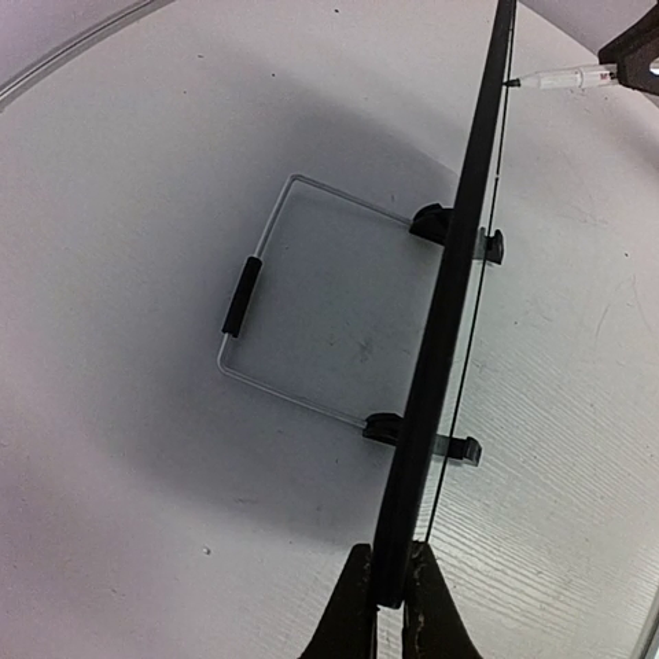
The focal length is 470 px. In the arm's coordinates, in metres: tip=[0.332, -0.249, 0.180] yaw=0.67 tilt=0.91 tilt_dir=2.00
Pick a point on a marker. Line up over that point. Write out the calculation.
Marker: at (596, 74)
Where the gripper would land: (305, 534)
Offset right in the picture ≈ 0.086 m
Offset up in the picture ≈ 0.178 m
Picture right, in the arm's axes = (cos(yaw), sin(yaw)) = (cos(0.67), sin(0.67)) = (0.784, 0.621)
Picture up, in the arm's axes = (-sin(yaw), cos(yaw)) = (-0.621, 0.784)
Move = offset right * picture right + offset up * picture up = 0.086 * (0.784, 0.621) + 0.178 * (-0.621, 0.784) = (-0.043, 0.193) m
Goal = tip + move = (0.332, -0.249) + (-0.043, 0.193) = (0.289, -0.056) m
Distance to move = sqrt((-0.043)^2 + 0.193^2) = 0.198 m
Lined up to begin with (within 0.02 m)? 0.198 >= 0.02, so no
